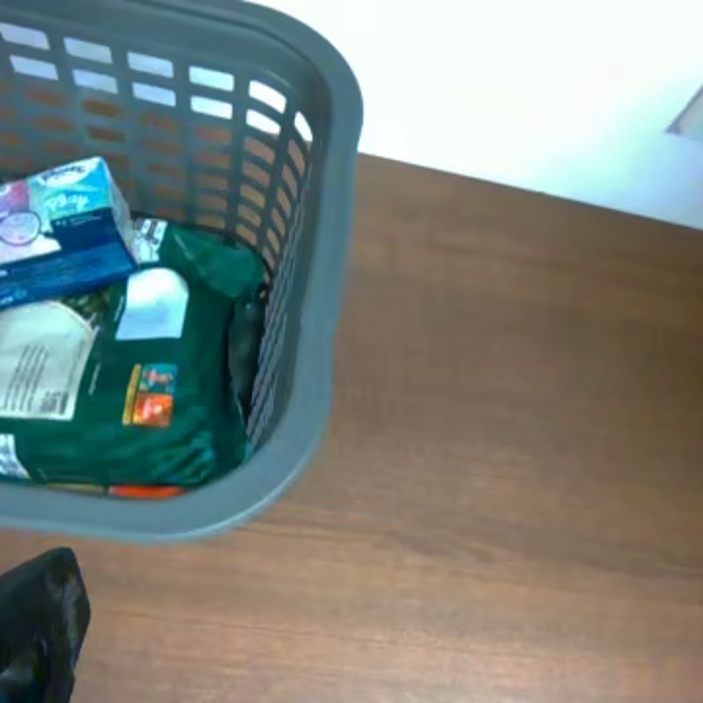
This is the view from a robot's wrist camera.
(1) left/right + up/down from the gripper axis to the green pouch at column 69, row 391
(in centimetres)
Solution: It's 21.4 centimetres left and 12.0 centimetres down in the gripper's frame.
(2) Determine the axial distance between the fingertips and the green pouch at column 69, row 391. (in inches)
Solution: Still 11.1 inches.
